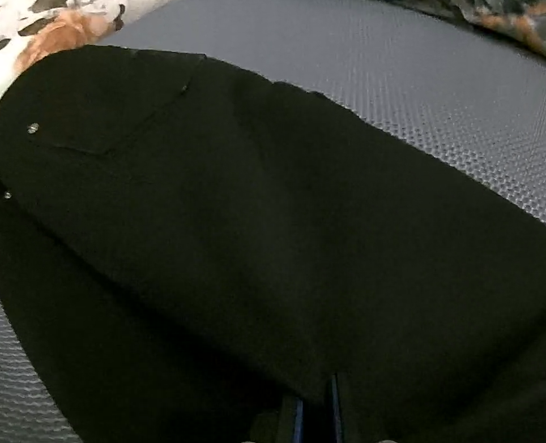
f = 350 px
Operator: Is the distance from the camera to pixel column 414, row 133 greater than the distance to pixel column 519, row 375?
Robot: yes
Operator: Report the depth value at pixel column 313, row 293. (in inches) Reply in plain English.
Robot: Its depth is about 5.2 inches.
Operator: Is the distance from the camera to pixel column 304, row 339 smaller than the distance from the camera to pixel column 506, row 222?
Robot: yes
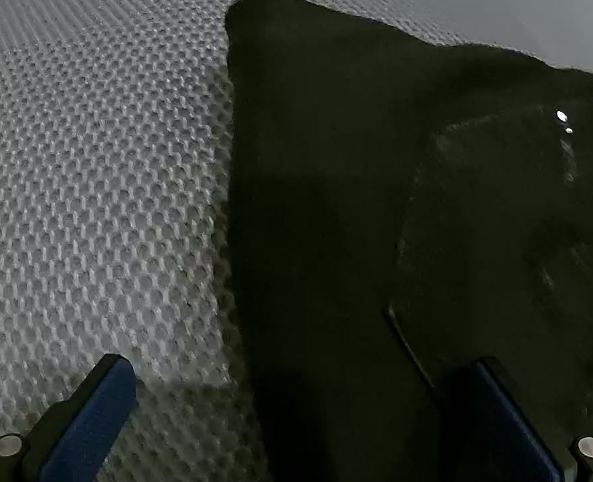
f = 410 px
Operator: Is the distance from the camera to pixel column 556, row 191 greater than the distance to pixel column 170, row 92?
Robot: no
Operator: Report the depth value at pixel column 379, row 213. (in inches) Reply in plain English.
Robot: Its depth is about 4.4 inches.
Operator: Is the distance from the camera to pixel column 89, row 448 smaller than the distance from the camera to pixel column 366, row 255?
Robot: yes
